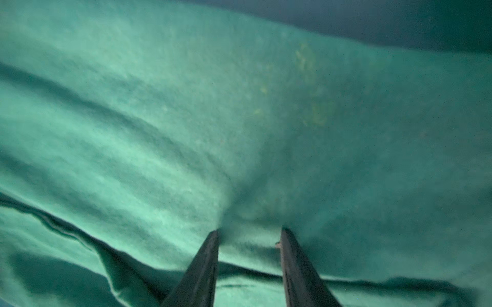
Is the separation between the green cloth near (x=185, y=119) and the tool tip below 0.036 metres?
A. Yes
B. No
B. No
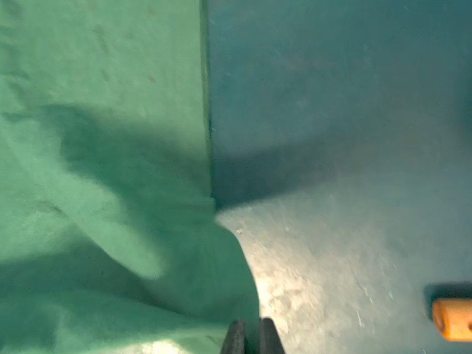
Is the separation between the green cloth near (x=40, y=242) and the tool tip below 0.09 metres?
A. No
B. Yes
A. No
